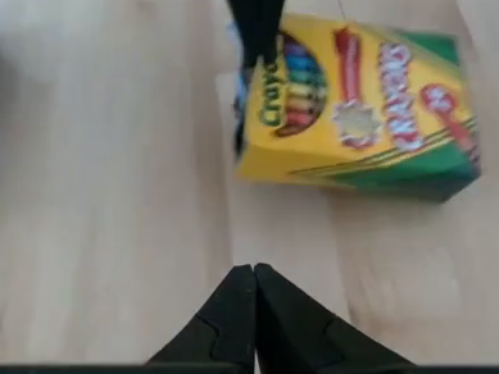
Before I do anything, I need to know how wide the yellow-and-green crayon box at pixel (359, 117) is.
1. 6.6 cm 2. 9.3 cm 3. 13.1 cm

2.

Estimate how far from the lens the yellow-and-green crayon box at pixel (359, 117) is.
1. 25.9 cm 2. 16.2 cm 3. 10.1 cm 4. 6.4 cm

2.

